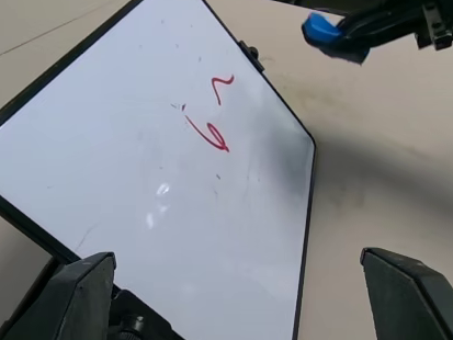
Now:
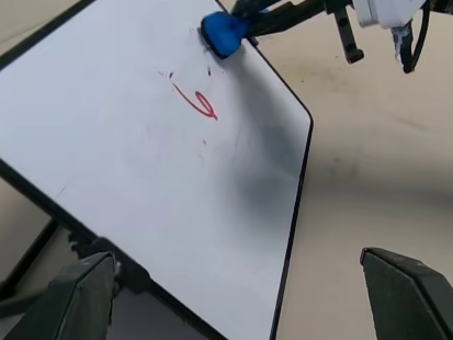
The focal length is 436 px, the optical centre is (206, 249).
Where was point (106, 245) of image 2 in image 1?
[126, 296]
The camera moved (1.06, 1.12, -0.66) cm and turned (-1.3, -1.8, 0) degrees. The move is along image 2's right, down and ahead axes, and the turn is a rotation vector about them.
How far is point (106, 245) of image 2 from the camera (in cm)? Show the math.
In image 1: (126, 296)
Lens distortion: small
Corrected for the turn = (126, 296) rotated by (1.3, 1.8, 0) degrees = (140, 286)
Shift in y = 286 - 245 = 41 px
Pixels from centre = 286 - 249 = 37 px
Depth = (focal length · move down - pixels from centre · move ahead) / shift = (436 · 1.12 - 37 · (-0.66)) / 41 = (488.32 - (-24.42)) / 41 = 512.74 / 41 = 12.5 cm
